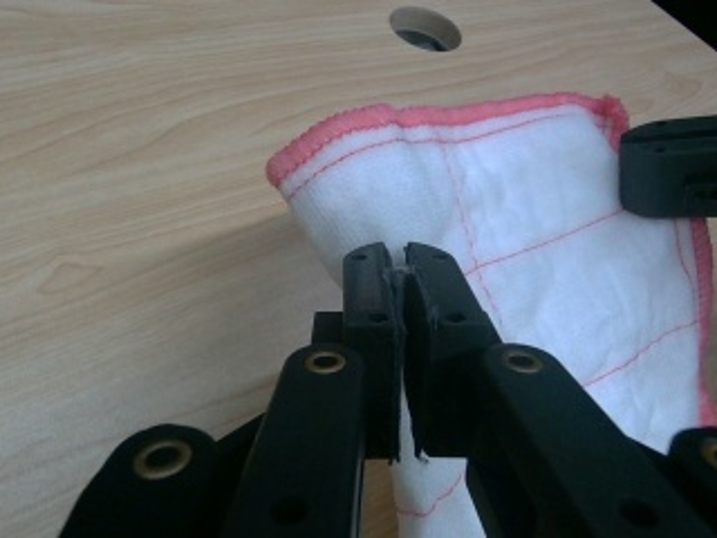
what depth is the fabric at column 458, row 211 at
Answer in mm. Return JSON.
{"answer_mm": 129}
what depth is the spot at pixel column 14, row 50 at
Answer in mm. Return JSON.
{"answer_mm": 230}
what depth is the spot at pixel column 321, row 155 at
Answer in mm. Return JSON.
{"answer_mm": 103}
what depth is the spot at pixel column 290, row 128 at
Answer in mm. Return JSON.
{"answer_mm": 241}
what depth is the spot at pixel column 491, row 205 at
Answer in mm. Return JSON.
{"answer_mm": 138}
